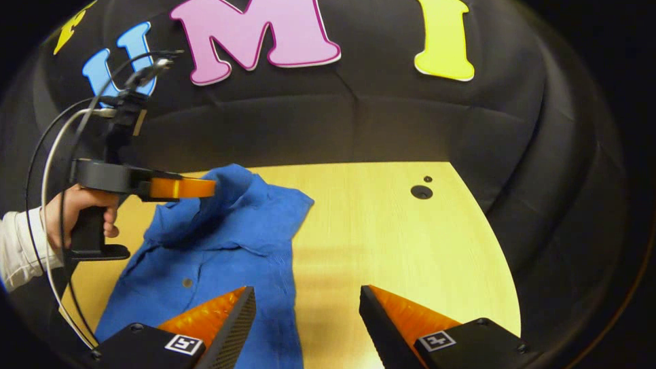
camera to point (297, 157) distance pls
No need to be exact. approx. 620 mm
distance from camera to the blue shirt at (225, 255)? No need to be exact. approx. 354 mm
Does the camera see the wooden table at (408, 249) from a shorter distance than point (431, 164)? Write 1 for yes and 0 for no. 1
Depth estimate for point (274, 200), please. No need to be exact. approx. 504 mm
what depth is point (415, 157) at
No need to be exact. approx. 604 mm
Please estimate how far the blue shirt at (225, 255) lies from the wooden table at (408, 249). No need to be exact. approx. 340 mm
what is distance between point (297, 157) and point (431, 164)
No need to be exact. approx. 398 mm
